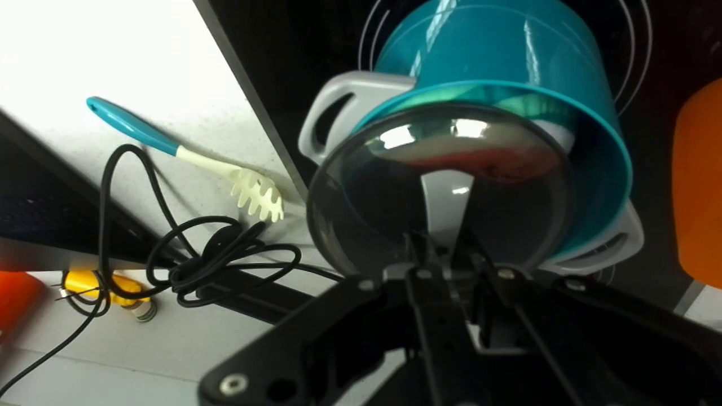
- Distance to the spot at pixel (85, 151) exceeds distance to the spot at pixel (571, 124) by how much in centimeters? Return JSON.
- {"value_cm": 22.1}
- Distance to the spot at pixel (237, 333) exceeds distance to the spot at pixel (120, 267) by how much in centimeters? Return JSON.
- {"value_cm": 11.7}
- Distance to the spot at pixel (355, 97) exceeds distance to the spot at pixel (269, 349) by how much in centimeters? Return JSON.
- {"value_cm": 4.7}
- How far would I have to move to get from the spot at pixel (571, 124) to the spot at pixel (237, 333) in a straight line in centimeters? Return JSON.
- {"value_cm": 57.9}
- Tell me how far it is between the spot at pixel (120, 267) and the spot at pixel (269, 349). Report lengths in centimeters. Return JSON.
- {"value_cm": 48.8}
